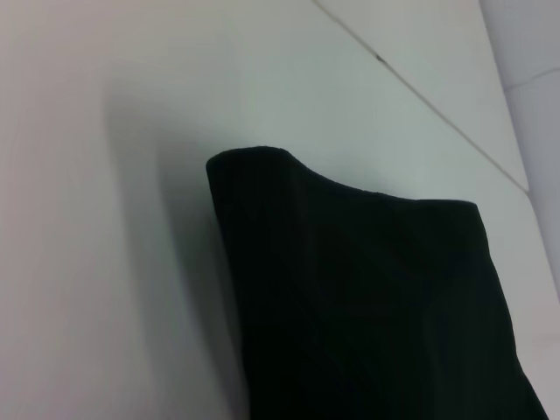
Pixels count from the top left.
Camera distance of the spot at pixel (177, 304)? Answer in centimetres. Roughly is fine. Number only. 18
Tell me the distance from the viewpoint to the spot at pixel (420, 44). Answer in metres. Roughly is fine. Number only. 0.53
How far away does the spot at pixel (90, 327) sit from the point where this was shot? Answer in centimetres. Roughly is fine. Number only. 15
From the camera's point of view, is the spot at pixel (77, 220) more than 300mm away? No.
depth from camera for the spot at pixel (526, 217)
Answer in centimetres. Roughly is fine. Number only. 71
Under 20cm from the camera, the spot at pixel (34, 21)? Yes.
